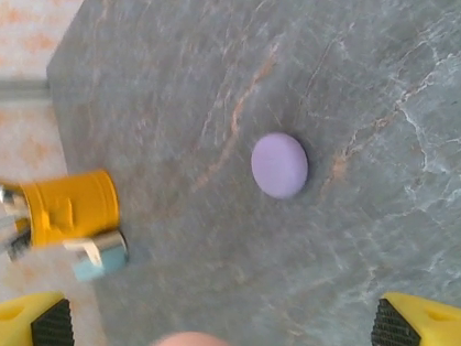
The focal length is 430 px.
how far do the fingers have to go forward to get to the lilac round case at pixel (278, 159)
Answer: 21.3 centimeters
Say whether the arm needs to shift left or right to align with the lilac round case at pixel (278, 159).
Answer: right
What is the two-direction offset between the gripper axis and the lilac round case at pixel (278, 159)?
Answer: right 4.2 centimeters; down 7.1 centimeters
